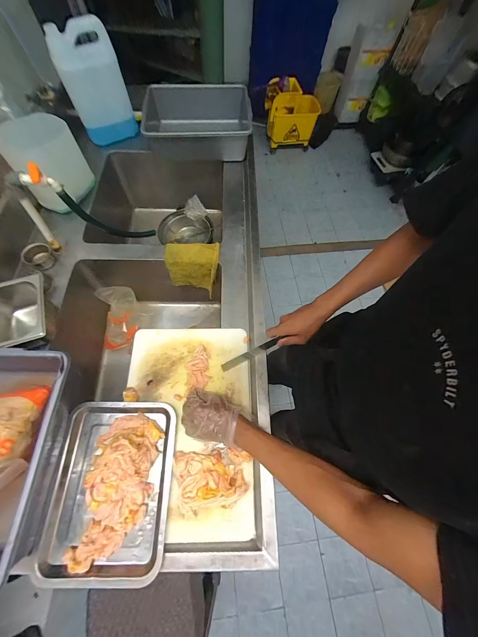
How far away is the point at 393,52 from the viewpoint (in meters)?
1.63

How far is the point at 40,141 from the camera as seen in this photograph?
0.67 meters

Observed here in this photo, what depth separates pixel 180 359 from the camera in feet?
2.10

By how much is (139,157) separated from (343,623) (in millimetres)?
2231

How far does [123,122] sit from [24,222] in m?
0.53

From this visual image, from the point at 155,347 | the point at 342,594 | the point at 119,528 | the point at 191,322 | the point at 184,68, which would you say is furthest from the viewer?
the point at 184,68

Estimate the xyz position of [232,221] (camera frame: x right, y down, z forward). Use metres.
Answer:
(-0.023, -0.334, 0.835)

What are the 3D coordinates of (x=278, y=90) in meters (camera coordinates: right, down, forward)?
(0.289, -1.695, 1.794)

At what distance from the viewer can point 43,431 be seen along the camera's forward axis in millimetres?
498

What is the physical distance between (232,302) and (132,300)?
1.502ft

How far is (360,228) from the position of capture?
6.627 feet

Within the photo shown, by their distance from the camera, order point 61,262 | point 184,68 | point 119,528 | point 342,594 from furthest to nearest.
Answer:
point 184,68, point 342,594, point 61,262, point 119,528

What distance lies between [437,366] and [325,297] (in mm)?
305

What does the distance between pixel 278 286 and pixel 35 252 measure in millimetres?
1282

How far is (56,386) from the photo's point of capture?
0.51 m

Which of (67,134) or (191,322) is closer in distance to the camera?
(67,134)

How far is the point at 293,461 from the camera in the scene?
0.40 m

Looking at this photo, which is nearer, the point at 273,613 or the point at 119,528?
the point at 119,528

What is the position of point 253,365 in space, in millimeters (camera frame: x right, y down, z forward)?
(36, 119, 644)

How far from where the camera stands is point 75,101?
2.811 ft

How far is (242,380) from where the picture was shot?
0.63 m

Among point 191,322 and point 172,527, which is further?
point 191,322

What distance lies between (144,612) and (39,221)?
1.09 metres
